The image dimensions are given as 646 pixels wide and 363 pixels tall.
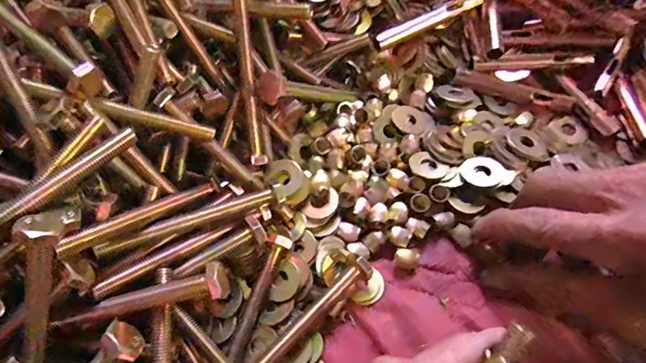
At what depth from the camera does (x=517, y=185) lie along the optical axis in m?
0.284

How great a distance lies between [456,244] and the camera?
27.4 cm

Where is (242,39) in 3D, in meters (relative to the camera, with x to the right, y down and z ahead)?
(-0.049, -0.085, 0.258)

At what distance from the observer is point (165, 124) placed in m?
0.222

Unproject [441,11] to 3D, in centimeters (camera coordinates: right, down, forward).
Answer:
(8.3, -12.1, 32.5)

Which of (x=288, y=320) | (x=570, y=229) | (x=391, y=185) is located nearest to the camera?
(x=570, y=229)

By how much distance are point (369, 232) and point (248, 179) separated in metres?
0.084

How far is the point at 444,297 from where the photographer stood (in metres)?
0.258

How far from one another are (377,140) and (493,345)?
161 millimetres

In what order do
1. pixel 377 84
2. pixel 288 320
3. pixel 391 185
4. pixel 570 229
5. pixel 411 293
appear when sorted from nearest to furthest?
1. pixel 570 229
2. pixel 288 320
3. pixel 411 293
4. pixel 391 185
5. pixel 377 84

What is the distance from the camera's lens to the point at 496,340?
17.3cm

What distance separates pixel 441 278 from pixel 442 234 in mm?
29

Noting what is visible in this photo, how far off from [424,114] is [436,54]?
0.155ft

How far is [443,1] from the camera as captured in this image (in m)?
0.342

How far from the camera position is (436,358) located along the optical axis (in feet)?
0.537

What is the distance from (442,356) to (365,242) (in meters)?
0.108

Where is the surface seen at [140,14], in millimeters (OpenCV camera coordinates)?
(-103, -94, 235)

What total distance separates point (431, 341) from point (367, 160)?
4.77 inches

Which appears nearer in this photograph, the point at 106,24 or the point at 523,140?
the point at 106,24

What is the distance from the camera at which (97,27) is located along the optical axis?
22.1cm

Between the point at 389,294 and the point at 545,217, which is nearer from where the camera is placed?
the point at 545,217

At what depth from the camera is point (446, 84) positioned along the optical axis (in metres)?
0.329

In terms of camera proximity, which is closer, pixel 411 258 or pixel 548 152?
pixel 411 258
